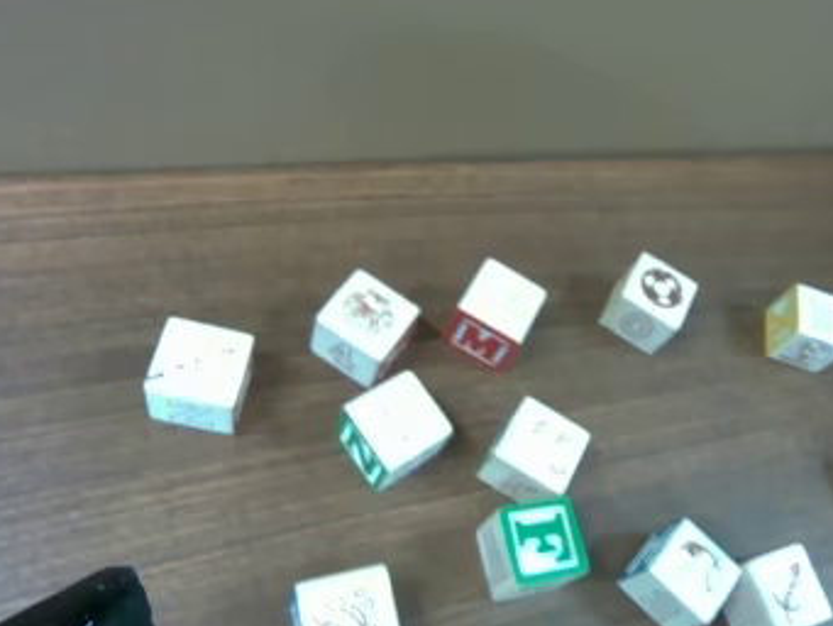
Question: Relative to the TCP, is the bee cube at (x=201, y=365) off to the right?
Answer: No

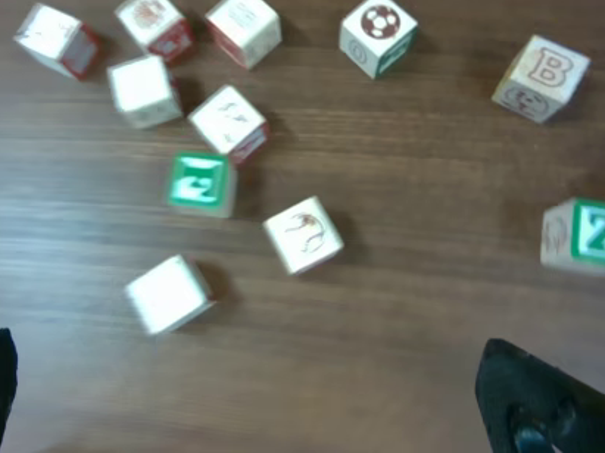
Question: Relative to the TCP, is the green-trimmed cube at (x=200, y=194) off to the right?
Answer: No

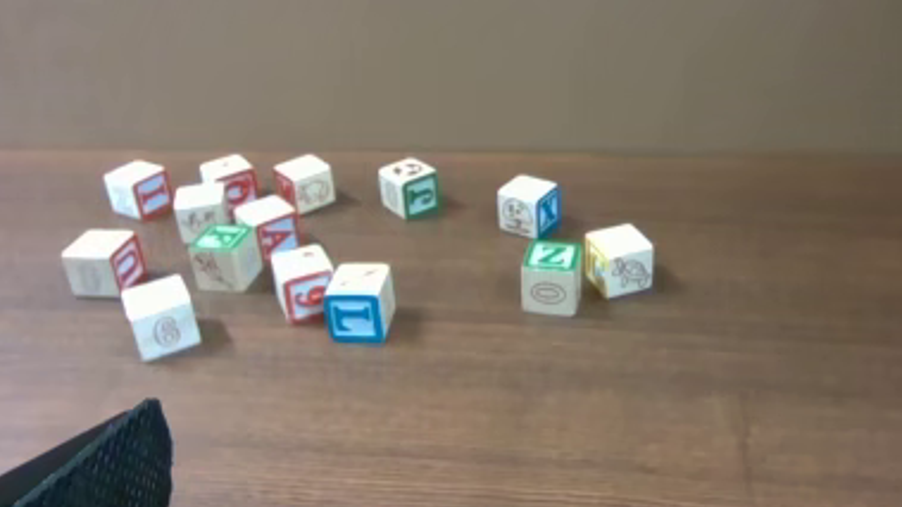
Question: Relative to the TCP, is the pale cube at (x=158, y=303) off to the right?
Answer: No

